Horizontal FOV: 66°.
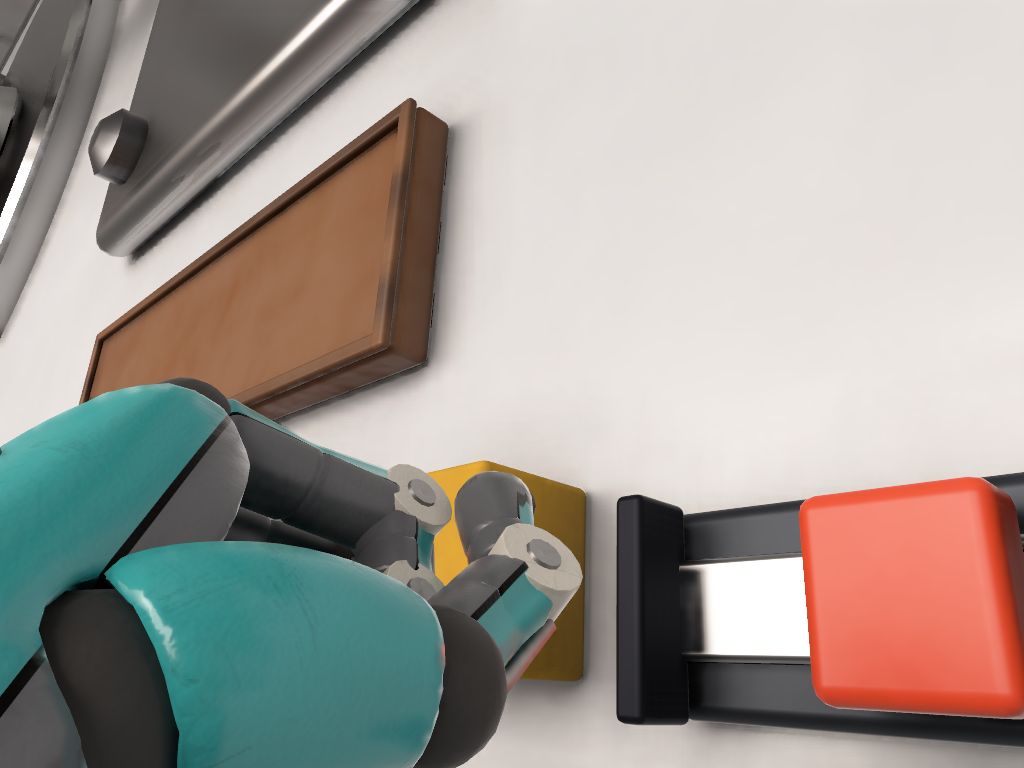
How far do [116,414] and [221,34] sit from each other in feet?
1.898

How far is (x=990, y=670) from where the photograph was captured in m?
0.126

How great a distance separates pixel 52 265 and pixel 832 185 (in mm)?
997

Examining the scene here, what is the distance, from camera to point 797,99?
22.4 cm

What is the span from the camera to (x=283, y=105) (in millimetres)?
490

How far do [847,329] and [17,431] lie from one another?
88.6cm

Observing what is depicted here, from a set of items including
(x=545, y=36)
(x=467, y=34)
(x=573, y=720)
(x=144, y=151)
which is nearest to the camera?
(x=573, y=720)

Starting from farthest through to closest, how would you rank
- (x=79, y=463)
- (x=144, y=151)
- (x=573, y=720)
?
(x=144, y=151)
(x=573, y=720)
(x=79, y=463)

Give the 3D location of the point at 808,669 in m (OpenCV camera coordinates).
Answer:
(0.064, 0.061, 0.169)

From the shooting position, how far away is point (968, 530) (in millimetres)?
134

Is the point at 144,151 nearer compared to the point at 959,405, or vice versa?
the point at 959,405

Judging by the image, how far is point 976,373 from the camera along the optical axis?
169 mm

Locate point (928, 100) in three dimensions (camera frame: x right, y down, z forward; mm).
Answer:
(104, -71, 195)

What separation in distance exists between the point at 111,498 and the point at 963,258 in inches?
7.13

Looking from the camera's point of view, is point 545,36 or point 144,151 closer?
point 545,36

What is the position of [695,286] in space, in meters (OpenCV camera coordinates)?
(0.054, -0.029, 0.231)

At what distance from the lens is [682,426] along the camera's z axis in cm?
22.0

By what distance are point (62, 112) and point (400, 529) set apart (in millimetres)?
1183

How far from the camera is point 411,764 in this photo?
65 mm

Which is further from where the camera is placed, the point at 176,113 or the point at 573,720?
the point at 176,113

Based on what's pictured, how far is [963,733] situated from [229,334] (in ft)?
1.250

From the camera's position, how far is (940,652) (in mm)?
132

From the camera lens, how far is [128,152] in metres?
0.631
